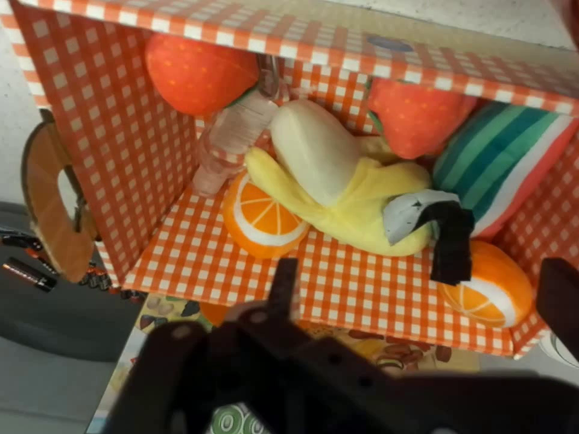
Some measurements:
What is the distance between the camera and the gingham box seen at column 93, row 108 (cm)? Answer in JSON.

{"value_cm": 20.5}

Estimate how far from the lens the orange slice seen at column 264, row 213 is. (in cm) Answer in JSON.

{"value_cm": 26.7}

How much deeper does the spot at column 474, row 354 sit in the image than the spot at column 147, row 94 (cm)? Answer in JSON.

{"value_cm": 11.5}

